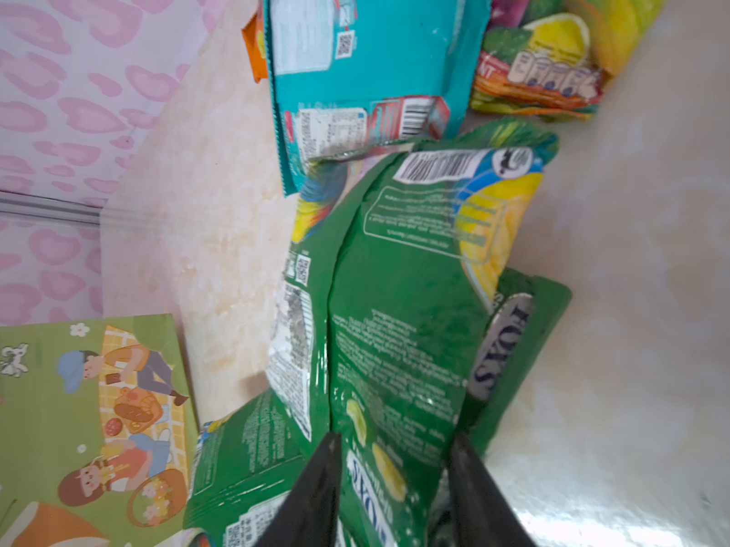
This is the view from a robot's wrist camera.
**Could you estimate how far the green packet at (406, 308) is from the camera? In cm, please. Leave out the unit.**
8.7

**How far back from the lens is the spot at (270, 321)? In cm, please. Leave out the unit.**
27.6

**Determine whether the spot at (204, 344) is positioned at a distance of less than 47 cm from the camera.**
yep

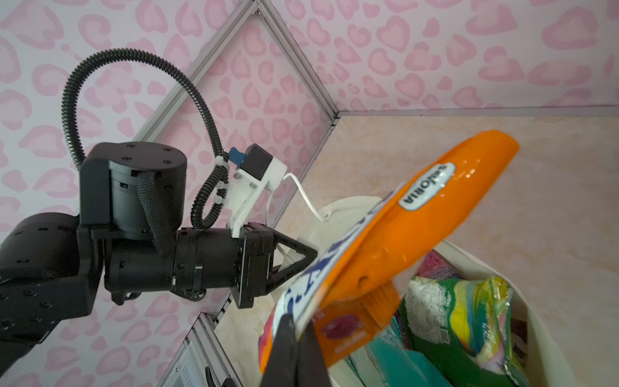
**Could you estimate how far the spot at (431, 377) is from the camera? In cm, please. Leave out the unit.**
25.1

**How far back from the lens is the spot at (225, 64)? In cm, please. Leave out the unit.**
61.5

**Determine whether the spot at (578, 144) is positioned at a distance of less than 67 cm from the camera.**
yep

